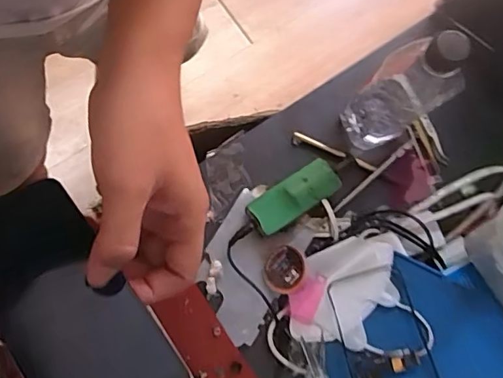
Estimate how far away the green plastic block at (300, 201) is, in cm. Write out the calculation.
Edges: (256, 223), (334, 170)
Real size ≈ 10.0 cm
Size in pixels = √((334 − 256)² + (223 − 170)²) = 94 px
Focal length ≈ 500 px
Depth = focal length × real size / size in pixels = 500 × 10.0 / 94 = 53.2 cm
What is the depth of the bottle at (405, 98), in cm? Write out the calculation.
Edges: (345, 132), (470, 41)
Real size ≈ 14.6 cm
Size in pixels = √((470 − 345)² + (132 − 41)²) = 155 px
Depth = focal length × real size / size in pixels = 500 × 14.6 / 155 = 47.1 cm
